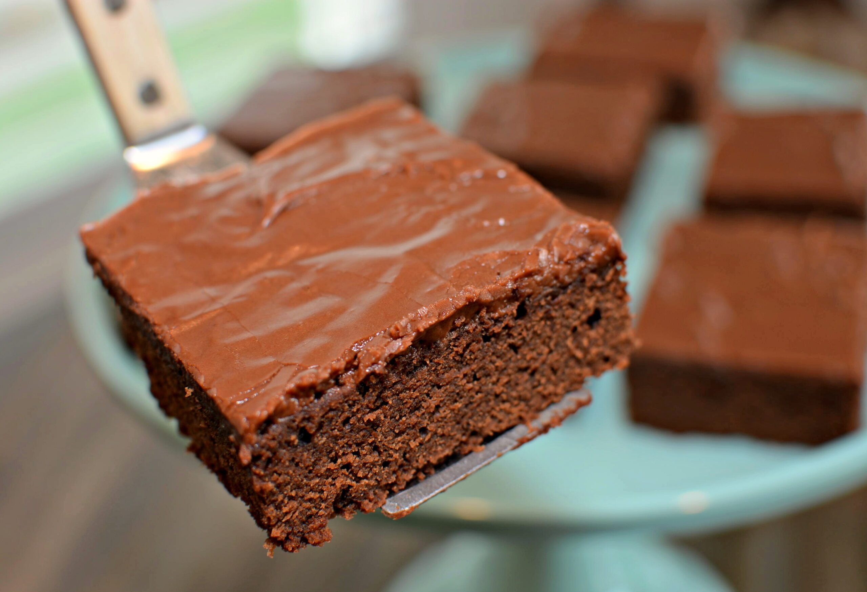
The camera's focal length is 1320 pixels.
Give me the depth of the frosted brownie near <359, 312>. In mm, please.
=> roughly 193 mm
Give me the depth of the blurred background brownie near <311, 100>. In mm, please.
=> roughly 372 mm
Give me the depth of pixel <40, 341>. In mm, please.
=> roughly 399 mm
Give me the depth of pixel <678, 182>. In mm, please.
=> roughly 374 mm
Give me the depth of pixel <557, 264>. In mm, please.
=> roughly 200 mm
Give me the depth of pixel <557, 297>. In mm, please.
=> roughly 205 mm
